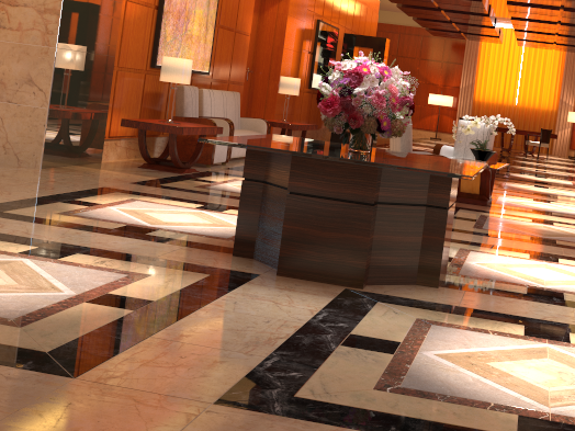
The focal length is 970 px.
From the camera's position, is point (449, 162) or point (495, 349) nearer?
point (495, 349)

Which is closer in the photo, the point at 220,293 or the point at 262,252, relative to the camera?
the point at 220,293

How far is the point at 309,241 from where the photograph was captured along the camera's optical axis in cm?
573

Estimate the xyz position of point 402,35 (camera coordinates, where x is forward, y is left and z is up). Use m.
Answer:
(32.86, -3.91, 6.16)

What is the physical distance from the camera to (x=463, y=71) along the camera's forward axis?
32261 mm

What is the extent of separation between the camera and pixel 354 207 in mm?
5646

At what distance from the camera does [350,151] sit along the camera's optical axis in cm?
617

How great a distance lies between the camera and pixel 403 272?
594 cm

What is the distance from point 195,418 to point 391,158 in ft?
9.96

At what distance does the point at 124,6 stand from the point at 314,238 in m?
6.21

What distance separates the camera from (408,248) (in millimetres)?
5928

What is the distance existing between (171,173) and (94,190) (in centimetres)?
221

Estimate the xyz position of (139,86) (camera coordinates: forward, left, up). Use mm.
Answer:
(11845, 1769, 1562)

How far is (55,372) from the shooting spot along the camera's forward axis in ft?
11.9

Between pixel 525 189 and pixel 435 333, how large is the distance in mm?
10639

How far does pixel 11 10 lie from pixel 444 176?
19.5ft

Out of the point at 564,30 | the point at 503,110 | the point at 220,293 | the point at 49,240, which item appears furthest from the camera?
the point at 503,110

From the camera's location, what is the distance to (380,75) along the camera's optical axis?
243 inches

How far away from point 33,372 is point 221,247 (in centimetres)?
301

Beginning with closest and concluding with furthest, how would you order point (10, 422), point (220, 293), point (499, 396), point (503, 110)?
point (10, 422)
point (499, 396)
point (220, 293)
point (503, 110)

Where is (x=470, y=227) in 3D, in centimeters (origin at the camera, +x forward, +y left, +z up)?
(920, -173, -12)

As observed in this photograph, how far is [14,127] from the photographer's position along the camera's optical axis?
9843mm

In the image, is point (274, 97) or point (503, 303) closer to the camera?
point (503, 303)
